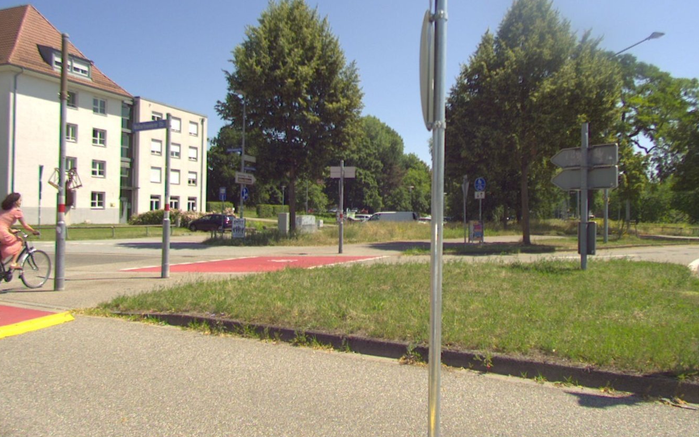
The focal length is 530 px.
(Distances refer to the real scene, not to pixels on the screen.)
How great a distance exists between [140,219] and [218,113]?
24.3m

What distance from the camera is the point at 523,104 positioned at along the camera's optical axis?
25.1 metres

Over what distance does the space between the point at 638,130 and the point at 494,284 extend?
1444 inches

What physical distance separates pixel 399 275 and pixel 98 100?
4343cm

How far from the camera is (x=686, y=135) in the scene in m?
35.7

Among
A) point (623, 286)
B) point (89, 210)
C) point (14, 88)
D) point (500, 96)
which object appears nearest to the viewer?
point (623, 286)

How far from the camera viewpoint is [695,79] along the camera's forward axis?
115 ft

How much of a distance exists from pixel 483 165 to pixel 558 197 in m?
30.1

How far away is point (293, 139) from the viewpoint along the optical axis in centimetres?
2635

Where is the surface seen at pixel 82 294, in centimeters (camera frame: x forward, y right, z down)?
(925, -468, 128)

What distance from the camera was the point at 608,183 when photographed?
468 inches

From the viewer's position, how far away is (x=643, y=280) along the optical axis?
984cm

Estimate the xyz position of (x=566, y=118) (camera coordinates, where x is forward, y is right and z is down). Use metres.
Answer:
(22.76, 9.44, -4.22)

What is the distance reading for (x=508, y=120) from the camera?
2408 centimetres

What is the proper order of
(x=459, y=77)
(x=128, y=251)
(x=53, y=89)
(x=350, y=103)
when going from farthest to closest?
(x=53, y=89)
(x=350, y=103)
(x=128, y=251)
(x=459, y=77)

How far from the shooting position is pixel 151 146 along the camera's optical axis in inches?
2054

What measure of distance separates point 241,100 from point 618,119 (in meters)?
17.2

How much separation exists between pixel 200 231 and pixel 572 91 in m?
28.9

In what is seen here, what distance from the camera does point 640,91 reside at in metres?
43.7

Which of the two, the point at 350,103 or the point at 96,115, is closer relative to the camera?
the point at 350,103

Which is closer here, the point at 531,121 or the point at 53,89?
the point at 531,121

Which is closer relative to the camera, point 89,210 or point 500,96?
point 500,96

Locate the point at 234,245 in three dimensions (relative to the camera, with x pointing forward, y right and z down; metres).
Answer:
(23.35, -5.12, 1.17)
